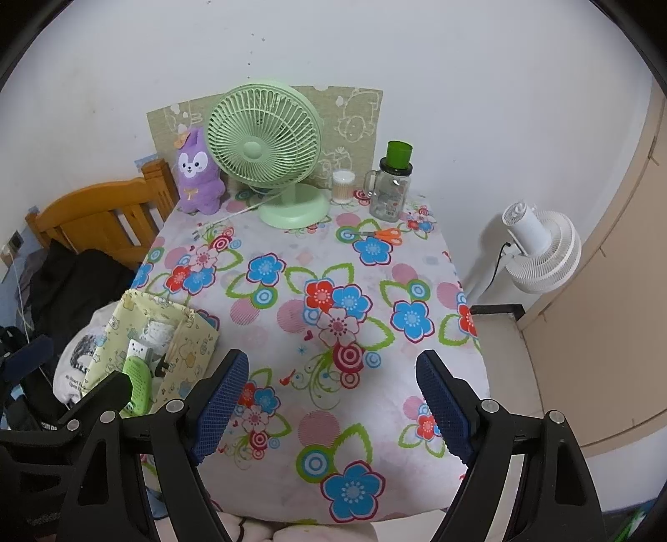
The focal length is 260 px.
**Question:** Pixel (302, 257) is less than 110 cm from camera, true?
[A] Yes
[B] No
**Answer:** [A]

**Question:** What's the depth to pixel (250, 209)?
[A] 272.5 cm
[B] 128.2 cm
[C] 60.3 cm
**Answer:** [C]

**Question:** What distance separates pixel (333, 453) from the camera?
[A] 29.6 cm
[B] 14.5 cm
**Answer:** [A]

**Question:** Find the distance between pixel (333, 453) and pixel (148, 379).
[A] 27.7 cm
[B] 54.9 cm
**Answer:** [A]

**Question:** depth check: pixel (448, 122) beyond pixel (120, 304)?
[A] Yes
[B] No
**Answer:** [A]

